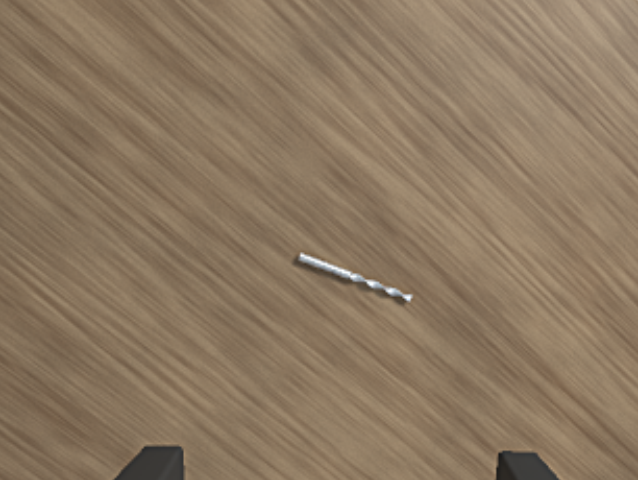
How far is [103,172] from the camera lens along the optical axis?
0.704 ft

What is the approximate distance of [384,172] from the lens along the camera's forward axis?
224 mm

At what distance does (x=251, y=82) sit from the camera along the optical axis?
0.22m

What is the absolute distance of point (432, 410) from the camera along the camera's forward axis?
0.747 feet

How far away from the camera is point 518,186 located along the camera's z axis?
22.9cm

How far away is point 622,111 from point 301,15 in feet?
0.46

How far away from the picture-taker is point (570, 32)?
0.23 meters

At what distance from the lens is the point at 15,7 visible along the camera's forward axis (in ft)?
0.69

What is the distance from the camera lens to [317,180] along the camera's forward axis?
0.22 meters

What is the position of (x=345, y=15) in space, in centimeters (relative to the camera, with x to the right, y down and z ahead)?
(1.0, -8.6, 22.1)

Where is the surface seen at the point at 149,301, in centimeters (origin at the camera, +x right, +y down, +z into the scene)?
(-6.7, 2.5, 21.7)

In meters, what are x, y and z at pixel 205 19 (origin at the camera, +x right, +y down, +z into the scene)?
(-0.042, -0.081, 0.217)

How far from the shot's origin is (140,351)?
0.22 metres
